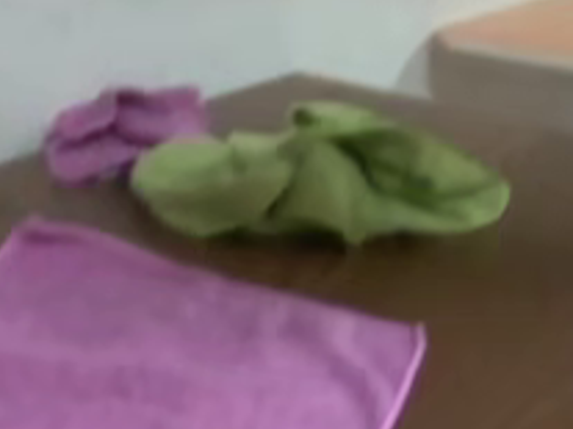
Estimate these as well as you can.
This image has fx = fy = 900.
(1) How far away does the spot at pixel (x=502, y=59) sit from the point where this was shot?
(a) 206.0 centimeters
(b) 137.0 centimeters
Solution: (b)
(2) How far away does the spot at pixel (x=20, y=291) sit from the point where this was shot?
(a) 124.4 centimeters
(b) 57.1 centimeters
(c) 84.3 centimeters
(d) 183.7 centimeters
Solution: (b)
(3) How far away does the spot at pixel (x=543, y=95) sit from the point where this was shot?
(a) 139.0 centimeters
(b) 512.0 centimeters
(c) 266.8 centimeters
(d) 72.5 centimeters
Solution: (a)
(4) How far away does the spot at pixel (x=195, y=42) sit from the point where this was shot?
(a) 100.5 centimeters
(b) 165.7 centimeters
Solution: (a)
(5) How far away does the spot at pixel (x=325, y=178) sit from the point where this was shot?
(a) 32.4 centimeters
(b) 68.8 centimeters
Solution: (b)
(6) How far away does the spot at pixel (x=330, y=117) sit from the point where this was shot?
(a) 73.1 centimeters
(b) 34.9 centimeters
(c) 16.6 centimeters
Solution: (a)
